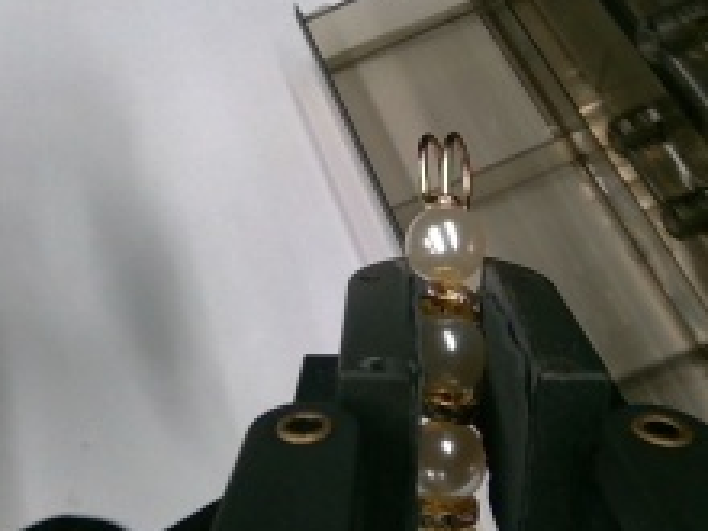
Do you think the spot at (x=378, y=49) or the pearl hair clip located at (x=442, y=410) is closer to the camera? The pearl hair clip located at (x=442, y=410).
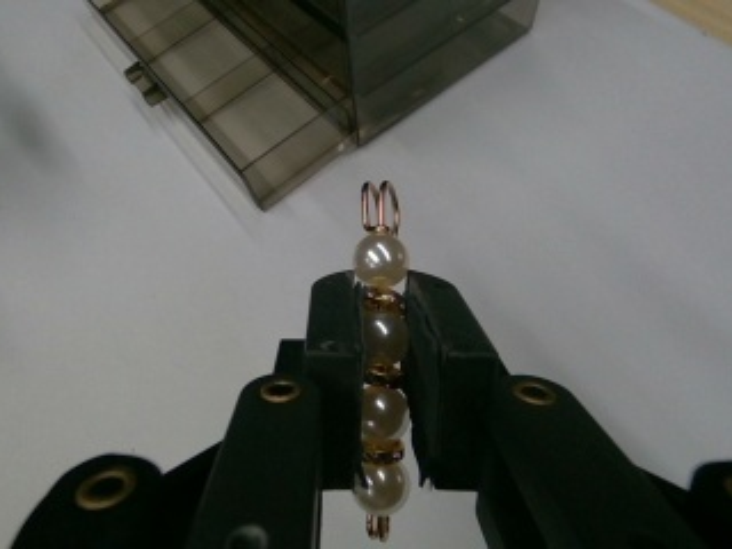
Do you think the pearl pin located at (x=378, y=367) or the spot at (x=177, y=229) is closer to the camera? The pearl pin located at (x=378, y=367).
